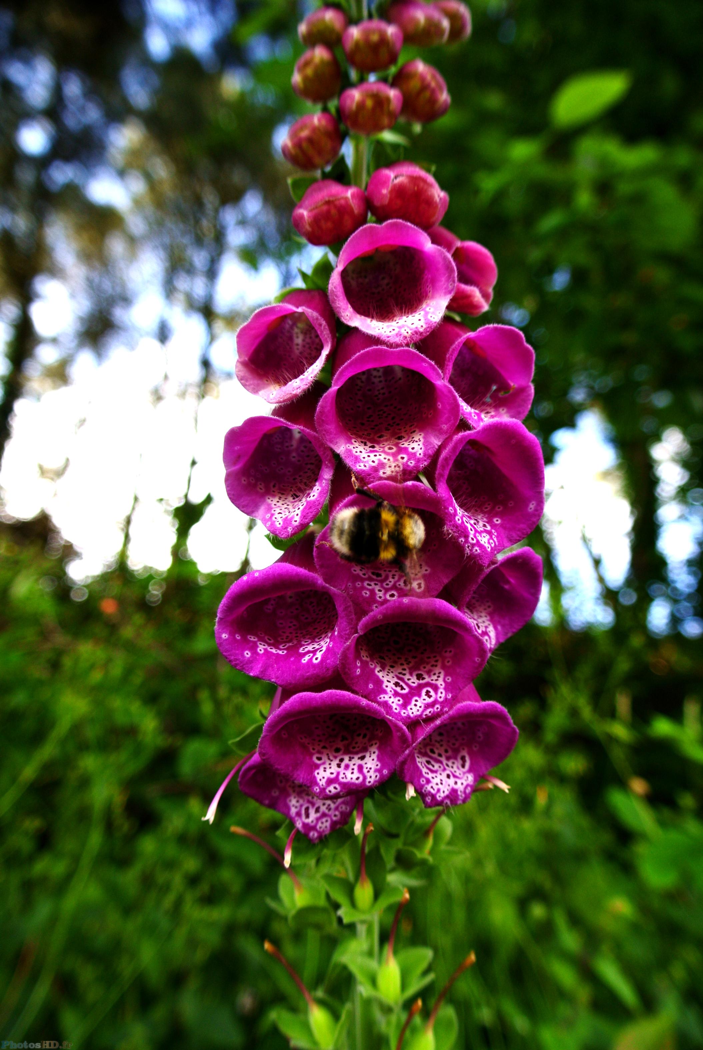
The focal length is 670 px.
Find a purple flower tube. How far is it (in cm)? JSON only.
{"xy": [333, 742], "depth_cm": 13.0}
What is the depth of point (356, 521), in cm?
13.2
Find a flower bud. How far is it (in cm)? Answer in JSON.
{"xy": [406, 194], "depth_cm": 14.8}
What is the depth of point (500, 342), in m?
0.148
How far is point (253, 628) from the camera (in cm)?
13.7
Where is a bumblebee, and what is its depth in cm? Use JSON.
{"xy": [377, 532], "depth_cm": 13.2}
